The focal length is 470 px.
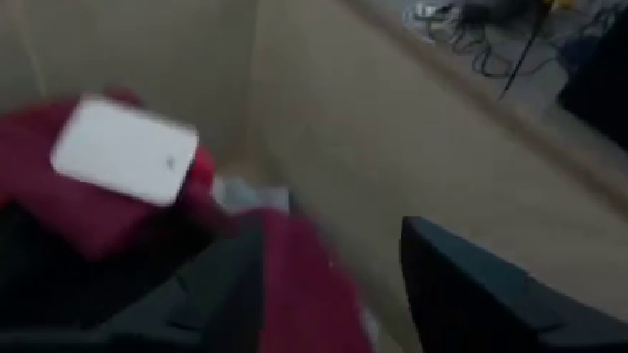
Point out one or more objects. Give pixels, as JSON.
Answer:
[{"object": "white tag", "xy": [126, 152]}]

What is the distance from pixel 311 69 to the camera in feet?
0.926

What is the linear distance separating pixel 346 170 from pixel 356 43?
8.2 cm

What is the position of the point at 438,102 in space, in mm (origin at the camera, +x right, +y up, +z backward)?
(59, 35, -221)

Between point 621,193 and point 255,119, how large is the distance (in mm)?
251

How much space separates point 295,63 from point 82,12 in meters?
0.126

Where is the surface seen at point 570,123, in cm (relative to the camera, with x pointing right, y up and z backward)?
(91.3, 19.1, -168.4)

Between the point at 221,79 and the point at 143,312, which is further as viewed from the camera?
the point at 221,79

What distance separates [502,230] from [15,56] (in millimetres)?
255

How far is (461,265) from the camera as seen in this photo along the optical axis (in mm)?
80

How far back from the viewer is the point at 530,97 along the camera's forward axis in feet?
5.615

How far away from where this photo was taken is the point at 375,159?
268mm

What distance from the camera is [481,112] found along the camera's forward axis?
0.206 metres

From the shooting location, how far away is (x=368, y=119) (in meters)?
0.261

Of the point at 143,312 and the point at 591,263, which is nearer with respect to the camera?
the point at 143,312

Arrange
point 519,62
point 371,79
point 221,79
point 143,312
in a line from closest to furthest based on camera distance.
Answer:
point 143,312 → point 371,79 → point 221,79 → point 519,62

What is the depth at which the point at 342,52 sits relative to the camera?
25.7 cm

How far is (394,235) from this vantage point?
282 mm
